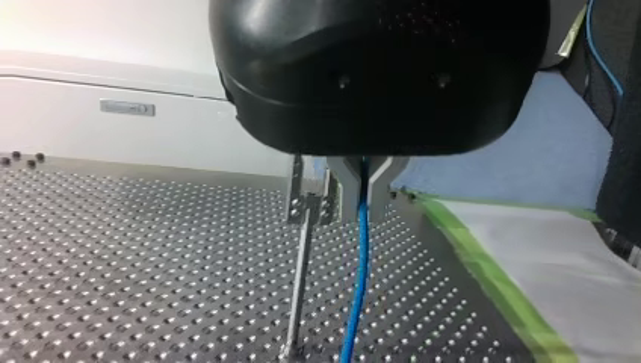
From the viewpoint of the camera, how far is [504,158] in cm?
95.4

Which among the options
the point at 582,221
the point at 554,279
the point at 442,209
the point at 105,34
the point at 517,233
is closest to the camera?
the point at 554,279

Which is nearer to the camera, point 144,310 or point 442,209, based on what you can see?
point 144,310

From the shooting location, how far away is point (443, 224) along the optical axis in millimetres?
619

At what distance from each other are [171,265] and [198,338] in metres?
0.107

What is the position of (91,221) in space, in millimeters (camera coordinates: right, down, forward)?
(-242, 27, 477)

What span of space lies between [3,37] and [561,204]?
138.3 centimetres

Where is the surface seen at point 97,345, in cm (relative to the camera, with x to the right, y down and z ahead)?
(-15.4, 10.1, 31.2)

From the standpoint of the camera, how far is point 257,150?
1.150 m

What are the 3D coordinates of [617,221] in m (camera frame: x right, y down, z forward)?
(0.468, 0.041, 0.739)

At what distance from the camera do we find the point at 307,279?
0.433 m

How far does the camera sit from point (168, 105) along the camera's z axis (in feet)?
3.536

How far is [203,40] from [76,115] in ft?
1.339

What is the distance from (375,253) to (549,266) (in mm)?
220

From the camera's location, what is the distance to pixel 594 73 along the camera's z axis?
1.066 m

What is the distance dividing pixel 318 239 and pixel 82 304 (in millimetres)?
246

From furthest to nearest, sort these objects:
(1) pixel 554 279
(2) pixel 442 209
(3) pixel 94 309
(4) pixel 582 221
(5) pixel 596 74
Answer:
1. (5) pixel 596 74
2. (4) pixel 582 221
3. (2) pixel 442 209
4. (1) pixel 554 279
5. (3) pixel 94 309

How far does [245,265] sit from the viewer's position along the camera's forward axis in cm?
43.8

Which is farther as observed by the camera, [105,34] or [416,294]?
[105,34]

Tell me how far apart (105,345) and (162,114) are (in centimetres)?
85.5

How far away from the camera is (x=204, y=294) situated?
0.386m

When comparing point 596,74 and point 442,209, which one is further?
point 596,74

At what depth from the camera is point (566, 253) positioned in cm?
61.3
